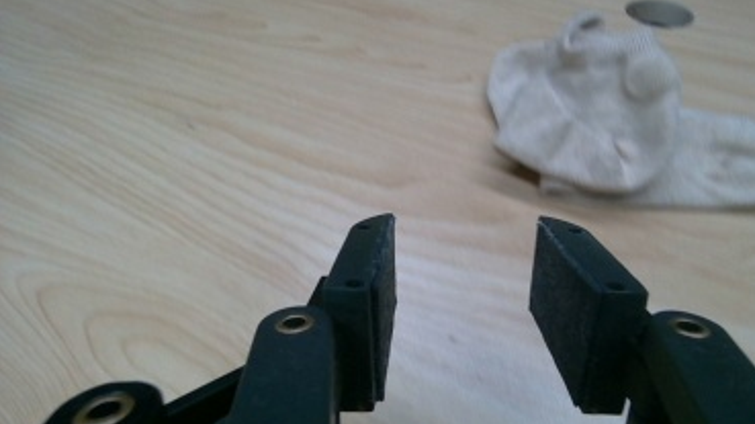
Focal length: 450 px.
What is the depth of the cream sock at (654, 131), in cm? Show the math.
True size ≈ 6.6 cm
Endpoints: (644, 204), (666, 54)
Size in the image = √((666 - 644)² + (204 - 54)²) = 152 px
Distance = focal length × true size / size in the image = 450 × 6.6 / 152 = 19.5 cm
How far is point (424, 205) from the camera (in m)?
0.21
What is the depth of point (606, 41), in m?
0.20
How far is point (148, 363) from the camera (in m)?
0.16
